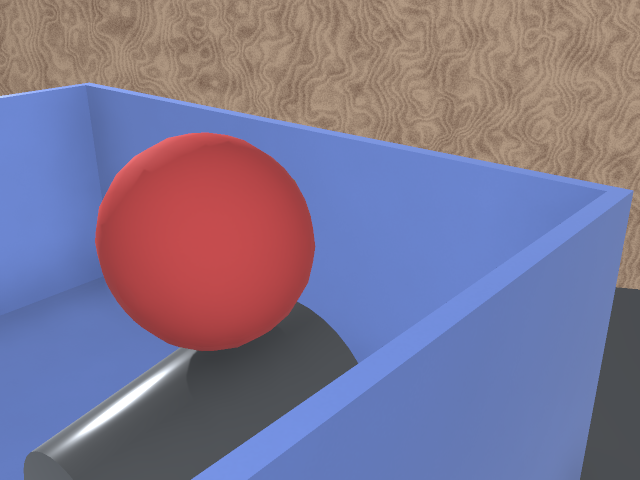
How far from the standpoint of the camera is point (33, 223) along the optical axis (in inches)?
14.60

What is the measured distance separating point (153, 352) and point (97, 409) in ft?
0.47

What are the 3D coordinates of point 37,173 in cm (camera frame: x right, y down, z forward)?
(-15.5, -3.7, 36.5)

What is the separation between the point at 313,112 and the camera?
2.345 ft

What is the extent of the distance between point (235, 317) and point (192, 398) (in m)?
0.03

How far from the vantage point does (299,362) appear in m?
0.21

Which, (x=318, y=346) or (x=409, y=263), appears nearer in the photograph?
(x=318, y=346)

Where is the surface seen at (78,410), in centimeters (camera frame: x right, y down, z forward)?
(-10.6, 7.5, 29.1)

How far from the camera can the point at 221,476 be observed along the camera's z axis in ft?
0.30

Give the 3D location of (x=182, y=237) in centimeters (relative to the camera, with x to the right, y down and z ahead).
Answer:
(-3.5, -0.1, 16.8)

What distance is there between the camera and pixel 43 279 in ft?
1.26

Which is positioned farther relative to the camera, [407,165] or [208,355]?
[407,165]

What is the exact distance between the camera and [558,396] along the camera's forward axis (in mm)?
194

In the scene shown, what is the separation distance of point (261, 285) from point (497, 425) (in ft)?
0.23

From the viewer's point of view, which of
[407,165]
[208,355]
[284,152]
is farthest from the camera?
[284,152]

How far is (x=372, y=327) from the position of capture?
281mm

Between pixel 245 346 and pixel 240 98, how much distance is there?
557 millimetres

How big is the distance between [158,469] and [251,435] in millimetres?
28

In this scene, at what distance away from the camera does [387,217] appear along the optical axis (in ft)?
0.85

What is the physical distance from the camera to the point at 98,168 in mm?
392

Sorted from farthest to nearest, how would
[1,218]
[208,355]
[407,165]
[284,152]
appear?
[1,218]
[284,152]
[407,165]
[208,355]

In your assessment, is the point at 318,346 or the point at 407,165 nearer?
the point at 318,346

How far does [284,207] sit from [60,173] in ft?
0.79
